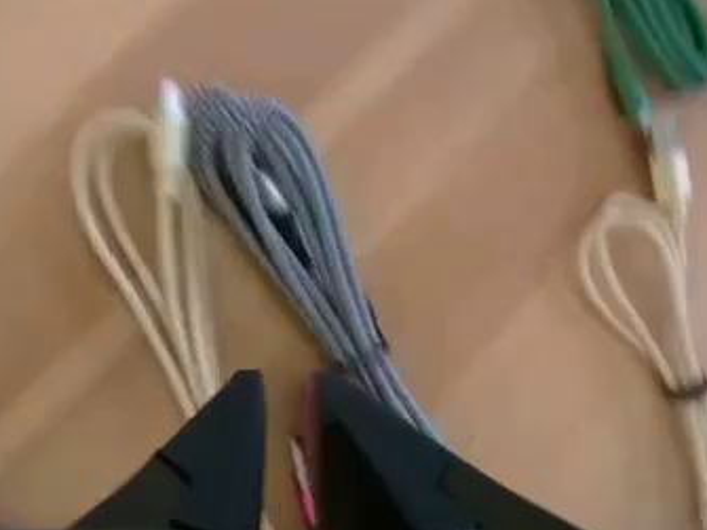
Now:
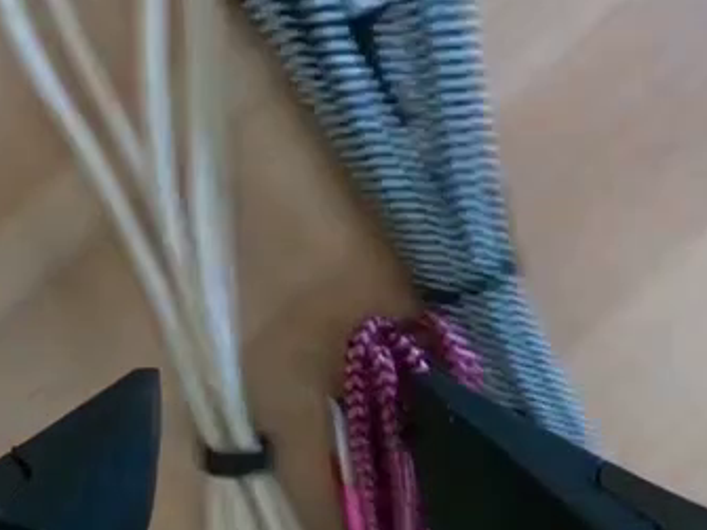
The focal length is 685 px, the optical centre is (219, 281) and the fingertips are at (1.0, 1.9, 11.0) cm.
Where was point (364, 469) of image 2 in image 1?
[312, 483]
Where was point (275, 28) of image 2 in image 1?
[233, 218]
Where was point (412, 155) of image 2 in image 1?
[314, 285]
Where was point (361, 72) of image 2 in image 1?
[282, 242]
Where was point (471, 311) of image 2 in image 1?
[361, 373]
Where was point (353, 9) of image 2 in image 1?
[274, 210]
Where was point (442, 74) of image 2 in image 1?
[326, 242]
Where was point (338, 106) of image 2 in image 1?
[272, 259]
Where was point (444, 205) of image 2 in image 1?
[336, 312]
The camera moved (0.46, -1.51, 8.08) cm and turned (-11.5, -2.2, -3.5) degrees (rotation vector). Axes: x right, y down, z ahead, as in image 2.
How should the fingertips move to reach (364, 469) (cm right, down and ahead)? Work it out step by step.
Match in image 1: (312, 483)
Lens distortion: small
Without the rotation = (312, 483) rotated by (11.5, 2.2, 3.5) degrees = (327, 347)
Disparity in y = 347 − 469 = -122 px
Pixels from centre = 347 − 281 = 66 px
Depth = (focal length × move down − pixels from centre × move ahead) ÷ disparity = (685 × (-1.51) − 66 × 8.08) ÷ (-122) = (-1034.35 − 533.28) ÷ (-122) = -1567.63 ÷ (-122) = 12.8 cm
Right of the camera = (x − centre x) × depth ÷ focal length = (364 − 219) × 12.8 ÷ 685 = 2.7 cm
Down from the camera = (y − centre y) × depth ÷ focal length = (469 − 281) × 12.8 ÷ 685 = 3.5 cm
Offset = (right, down, depth) − fingertips = (2.7, 3.5, 12.8) − (1.0, 1.9, 11.0) = (1.7, 1.6, 1.8) cm
Between the fingers? no
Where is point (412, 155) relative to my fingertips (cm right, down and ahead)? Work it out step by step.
Match in image 1: (314, 285)
Lens distortion: small
Without the rotation = (314, 285) rotated by (11.5, 2.2, 3.5) degrees = (347, 152)
Disparity in x = 347 − 412 = -65 px
Pixels from centre = 347 − 219 = 128 px
Depth = (focal length × move right − pixels from centre × move ahead) ÷ disparity = (685 × 0.46 − 128 × 8.08) ÷ (-65) = (315.1 − 1034.24) ÷ (-65) = -719.14 ÷ (-65) = 11.1 cm
Right of the camera = (x − centre x) × depth ÷ focal length = (412 − 219) × 11.1 ÷ 685 = 3.1 cm
Down from the camera = (y − centre y) × depth ÷ focal length = (155 − 281) × 11.1 ÷ 685 = -2.0 cm
Offset = (right, down, depth) − fingertips = (3.1, -2.0, 11.1) − (1.0, 1.9, 11.0) = (2.1, -3.9, 0.1) cm
Between the fingers? no
